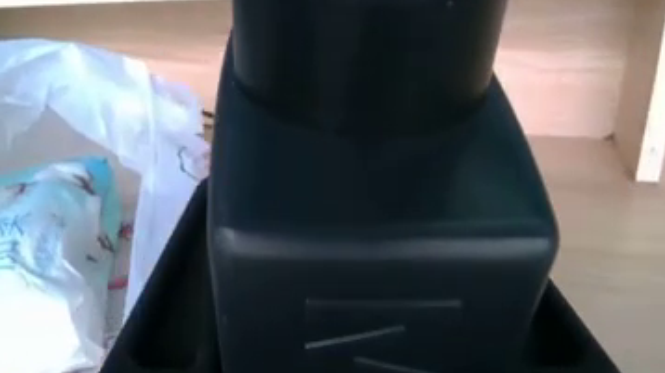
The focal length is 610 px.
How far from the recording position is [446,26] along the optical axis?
2.55 inches

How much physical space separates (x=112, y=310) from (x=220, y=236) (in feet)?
0.92

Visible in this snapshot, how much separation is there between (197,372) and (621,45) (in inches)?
22.24

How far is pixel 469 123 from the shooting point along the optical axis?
0.244ft

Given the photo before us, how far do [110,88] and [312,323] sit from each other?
0.45m

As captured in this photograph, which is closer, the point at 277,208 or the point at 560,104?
the point at 277,208

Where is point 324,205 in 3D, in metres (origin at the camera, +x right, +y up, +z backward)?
(-0.001, -0.002, -0.064)

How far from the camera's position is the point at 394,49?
0.07m

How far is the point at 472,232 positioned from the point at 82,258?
0.991 ft

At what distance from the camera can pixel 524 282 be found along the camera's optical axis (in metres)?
0.07

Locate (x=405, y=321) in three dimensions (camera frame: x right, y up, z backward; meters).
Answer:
(0.008, -0.015, -0.068)

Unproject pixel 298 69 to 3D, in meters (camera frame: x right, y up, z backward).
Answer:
(-0.004, 0.013, -0.068)

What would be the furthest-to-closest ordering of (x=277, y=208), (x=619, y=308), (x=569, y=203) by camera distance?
(x=569, y=203), (x=619, y=308), (x=277, y=208)

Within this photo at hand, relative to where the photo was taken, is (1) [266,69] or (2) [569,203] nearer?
(1) [266,69]

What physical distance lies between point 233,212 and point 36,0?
593mm

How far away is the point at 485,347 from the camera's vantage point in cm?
7.1

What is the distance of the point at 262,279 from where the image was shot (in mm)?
63

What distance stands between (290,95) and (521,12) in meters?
0.54

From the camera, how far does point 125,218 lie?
41.2 cm

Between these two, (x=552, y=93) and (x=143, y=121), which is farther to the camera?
(x=552, y=93)

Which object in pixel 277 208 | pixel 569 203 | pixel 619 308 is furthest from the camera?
pixel 569 203

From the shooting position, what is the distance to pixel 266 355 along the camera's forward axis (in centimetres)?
7.0

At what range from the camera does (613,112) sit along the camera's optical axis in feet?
1.91
